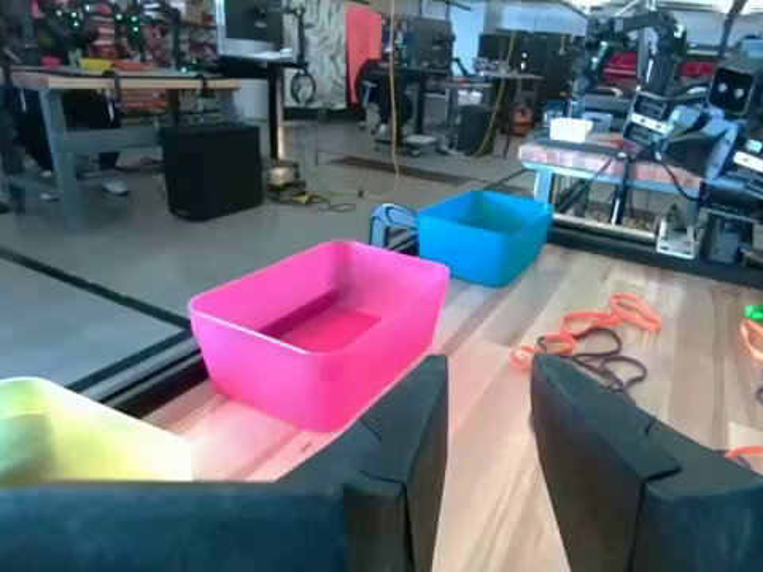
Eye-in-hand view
What direction, left or right, puts the gripper in line with the yellow basket at column 26, row 434? left
Fingertips to the pink basket at column 312, row 331, what's the distance? Give it in cm. Just the number. 37.0
Is the yellow basket at column 26, row 434 beyond where the jaws end up after a 20 cm advance along their pointing direction? no
Please tell me if, in the camera image, the end effector must shift up or down to be aimed at the yellow basket at column 26, row 434. down
